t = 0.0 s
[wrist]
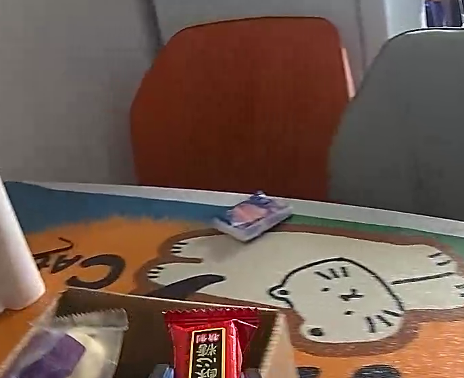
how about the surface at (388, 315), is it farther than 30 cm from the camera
yep

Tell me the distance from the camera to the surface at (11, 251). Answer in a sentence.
Seen from the camera, the surface at (11, 251) lies at a depth of 46.5 cm.

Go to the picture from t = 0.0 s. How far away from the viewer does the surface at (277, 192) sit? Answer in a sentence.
The estimated depth of the surface at (277, 192) from the camera is 95.1 cm.

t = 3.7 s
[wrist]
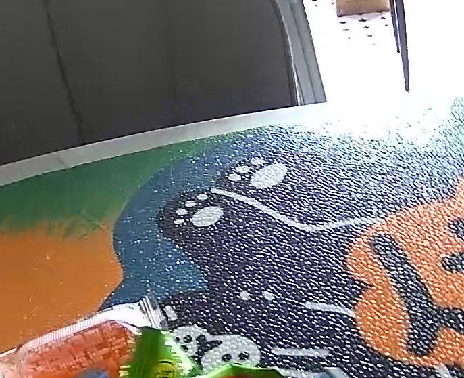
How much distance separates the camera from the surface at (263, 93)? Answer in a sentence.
As far as I can tell, the surface at (263, 93) is 41.8 cm from the camera.

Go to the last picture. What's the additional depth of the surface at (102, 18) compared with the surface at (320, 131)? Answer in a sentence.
The distance from the camera to the surface at (102, 18) exceeds that to the surface at (320, 131) by 19.2 cm.

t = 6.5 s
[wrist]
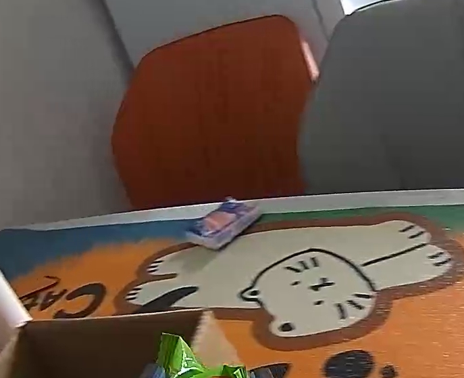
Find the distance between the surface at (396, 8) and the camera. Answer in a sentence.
Along the camera's viewing axis, the surface at (396, 8) is 63.9 cm out.

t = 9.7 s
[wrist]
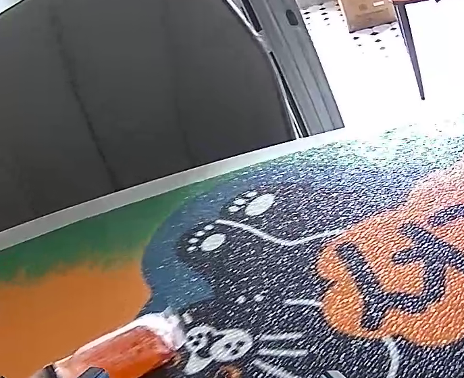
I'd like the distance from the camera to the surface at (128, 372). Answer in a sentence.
In this image, the depth of the surface at (128, 372) is roughly 23.8 cm.

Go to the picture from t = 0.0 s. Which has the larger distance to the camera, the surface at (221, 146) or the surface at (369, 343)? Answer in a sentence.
Depth comparison of the surface at (221, 146) and the surface at (369, 343): the farther is the surface at (221, 146).

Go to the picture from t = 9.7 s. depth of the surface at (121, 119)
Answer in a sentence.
The photo places the surface at (121, 119) at a depth of 57.4 cm.

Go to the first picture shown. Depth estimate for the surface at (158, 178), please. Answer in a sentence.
The distance between the lens and the surface at (158, 178) is 102.9 cm.

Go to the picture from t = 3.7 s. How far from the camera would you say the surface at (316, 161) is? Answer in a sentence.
The surface at (316, 161) lies at roughly 26.0 cm from the camera.

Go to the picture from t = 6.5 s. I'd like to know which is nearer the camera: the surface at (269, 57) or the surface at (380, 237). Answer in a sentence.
Comparing the surface at (269, 57) and the surface at (380, 237), the smaller distance from the camera belongs to the surface at (380, 237).

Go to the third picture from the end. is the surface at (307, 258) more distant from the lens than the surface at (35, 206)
nope

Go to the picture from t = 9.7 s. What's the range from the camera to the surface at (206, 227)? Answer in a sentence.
Along the camera's viewing axis, the surface at (206, 227) is 32.6 cm out.

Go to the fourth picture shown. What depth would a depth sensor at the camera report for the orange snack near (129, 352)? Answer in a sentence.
The estimated depth of the orange snack near (129, 352) from the camera is 24.0 cm.

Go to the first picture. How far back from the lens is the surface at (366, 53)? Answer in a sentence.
The surface at (366, 53) lies at roughly 93.3 cm from the camera.

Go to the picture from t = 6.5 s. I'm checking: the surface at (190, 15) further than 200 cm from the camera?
nope

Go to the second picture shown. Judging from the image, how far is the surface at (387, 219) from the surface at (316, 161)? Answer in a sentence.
A straight line from the surface at (387, 219) to the surface at (316, 161) would be 5.7 cm long.

